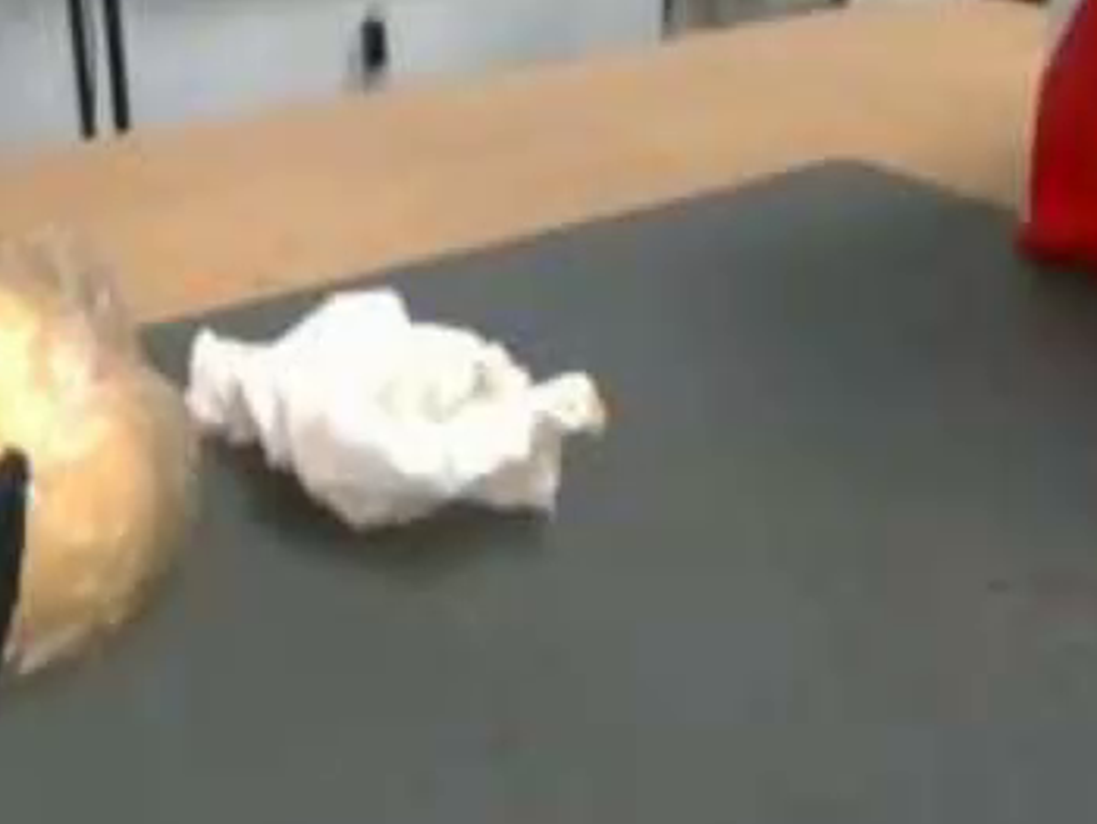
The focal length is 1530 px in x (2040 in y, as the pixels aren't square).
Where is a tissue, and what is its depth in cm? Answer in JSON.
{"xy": [387, 412], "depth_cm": 36.6}
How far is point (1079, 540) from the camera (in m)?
0.369
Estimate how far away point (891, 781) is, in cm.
29.2
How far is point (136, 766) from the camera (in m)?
0.302
